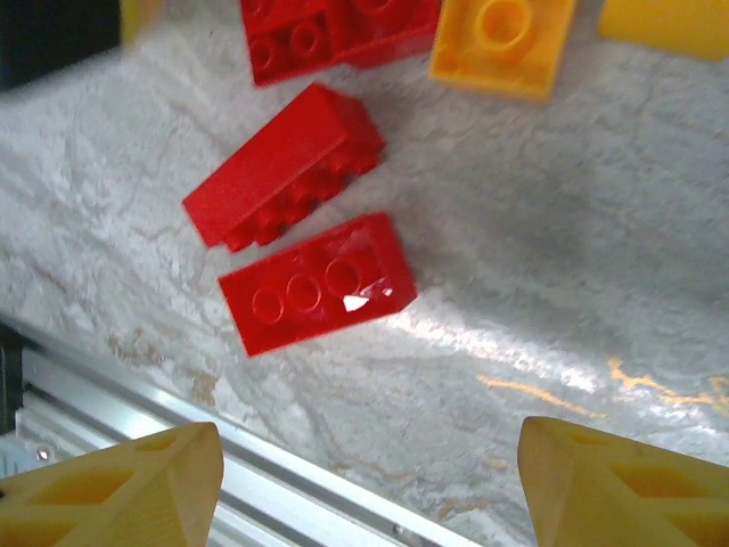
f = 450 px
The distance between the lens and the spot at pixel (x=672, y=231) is 12 cm.
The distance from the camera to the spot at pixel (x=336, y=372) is 18 cm.
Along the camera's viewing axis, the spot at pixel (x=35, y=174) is 23 cm out.
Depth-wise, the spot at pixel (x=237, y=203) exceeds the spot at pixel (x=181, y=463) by 7 cm.
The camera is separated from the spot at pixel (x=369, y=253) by 14 cm.
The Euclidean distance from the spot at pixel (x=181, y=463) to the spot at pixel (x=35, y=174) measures 22 cm.
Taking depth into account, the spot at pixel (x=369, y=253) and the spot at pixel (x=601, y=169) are 7 cm apart.
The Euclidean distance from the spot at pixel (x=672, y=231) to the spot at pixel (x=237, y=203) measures 13 cm.
